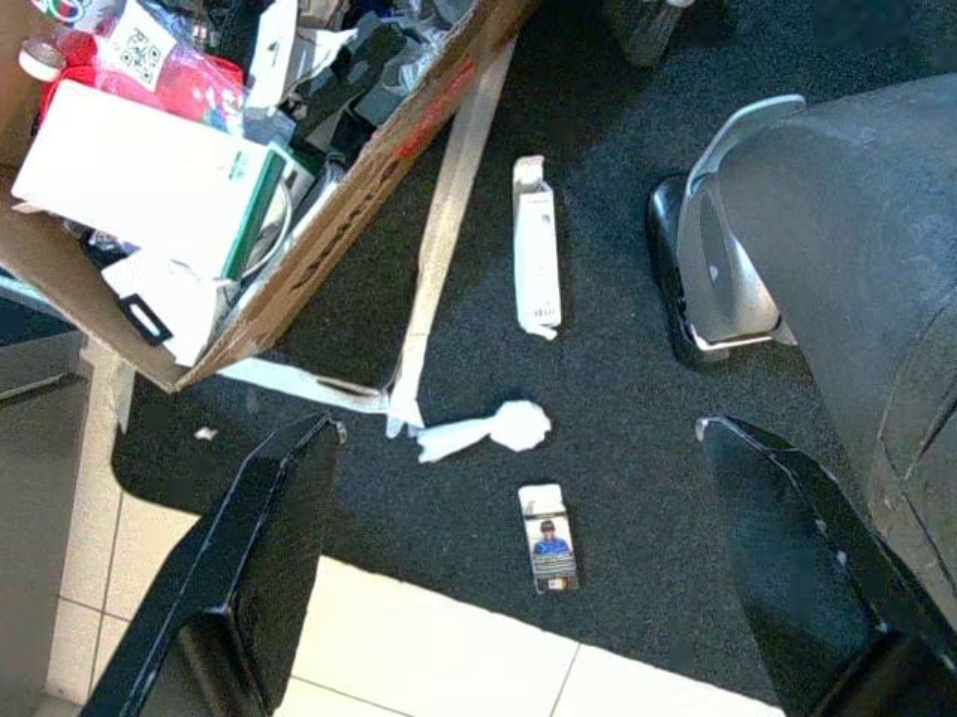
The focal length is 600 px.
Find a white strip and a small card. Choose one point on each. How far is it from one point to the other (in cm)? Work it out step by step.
White strip: pixel (455, 209), depth ~ 60.5 cm
Small card: pixel (551, 538), depth ~ 64.3 cm
Offset in the image plane ~ 35.9 cm
Depth offset = 64.3 - 60.5 = 3.8 cm
Straight-line distance = sqrt(offset in the image plane**2 + depth offset**2) = sqrt(35.9**2 + 3.8**2) = 36.1 cm
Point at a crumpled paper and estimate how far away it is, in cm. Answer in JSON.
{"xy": [485, 433], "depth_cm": 62.9}
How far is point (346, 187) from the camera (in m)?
0.445
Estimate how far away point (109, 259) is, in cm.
53.6
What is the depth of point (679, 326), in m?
0.600
